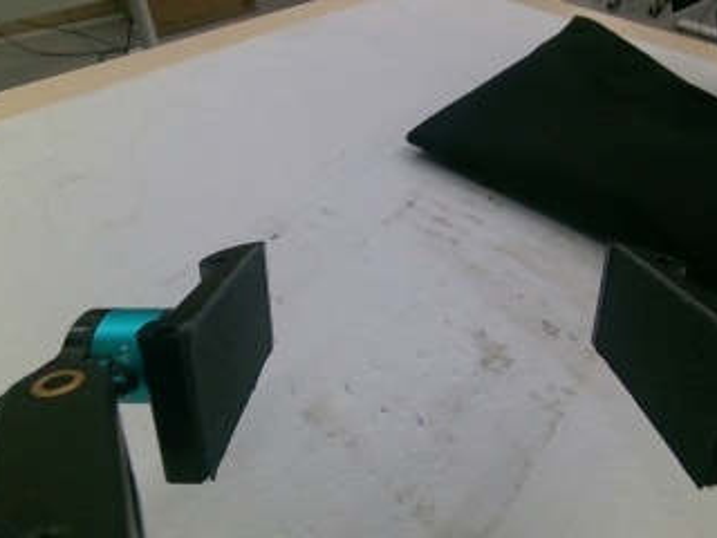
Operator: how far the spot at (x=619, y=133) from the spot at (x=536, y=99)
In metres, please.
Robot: around 0.056 m
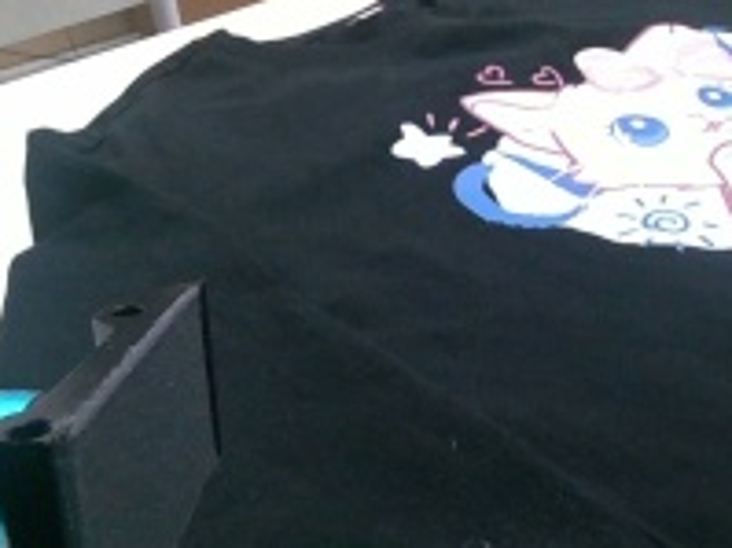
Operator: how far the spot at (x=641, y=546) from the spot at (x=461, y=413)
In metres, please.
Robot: around 0.050 m
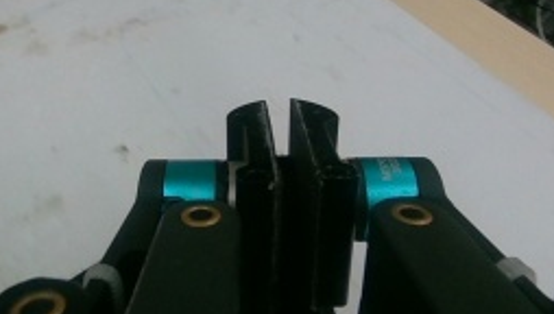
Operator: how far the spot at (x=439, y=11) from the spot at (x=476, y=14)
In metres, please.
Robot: around 0.031 m
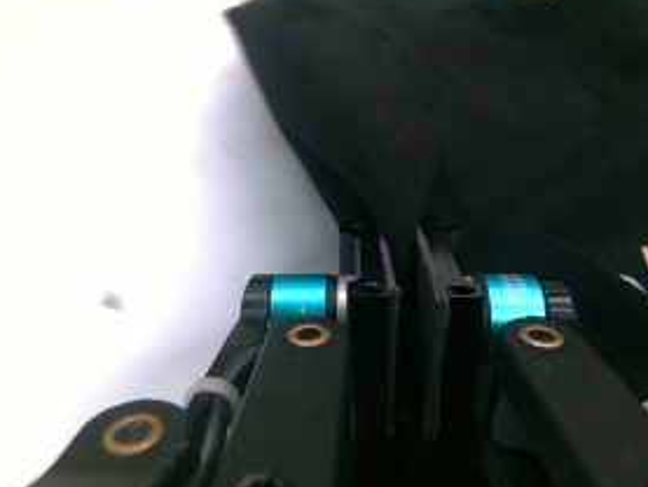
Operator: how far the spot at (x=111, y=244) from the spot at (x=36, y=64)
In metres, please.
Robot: around 0.077 m
